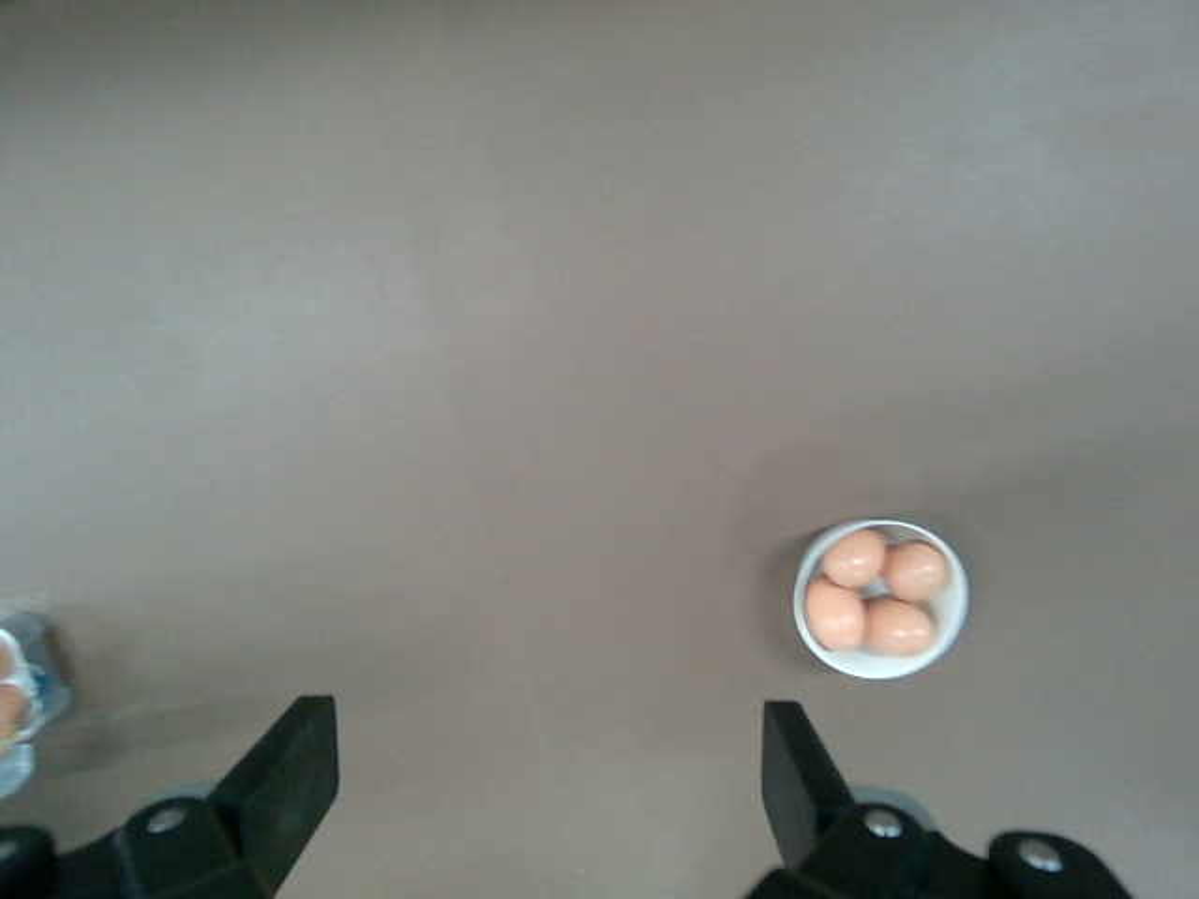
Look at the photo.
1. Which is longer in reality, the bowl seen at x=947, y=607 or the egg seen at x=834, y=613?
A: the egg
B: the bowl
B: the bowl
2. As the camera sees it, how much left or right, up or down, and forward or back does the bowl seen at x=947, y=607 need to travel to get to the egg seen at x=834, y=613?
A: 8.3cm to the left / 0.2cm down / 0.7cm back
B: 8.3cm to the right / 0.2cm down / 0.7cm back
A: 8.3cm to the left / 0.2cm down / 0.7cm back
